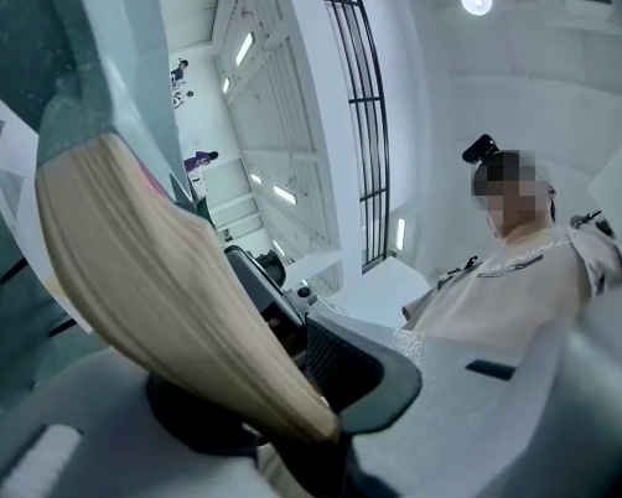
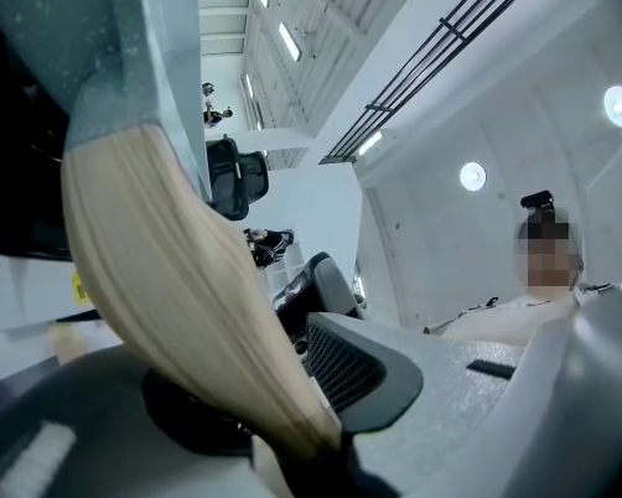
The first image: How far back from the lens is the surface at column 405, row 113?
2.67 m or so.
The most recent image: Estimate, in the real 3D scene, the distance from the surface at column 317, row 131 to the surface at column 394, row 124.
About 1.73 m.
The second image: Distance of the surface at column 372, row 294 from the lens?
Looks like 5.28 m.
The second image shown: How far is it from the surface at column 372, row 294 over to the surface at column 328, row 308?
My estimate is 5.53 m.
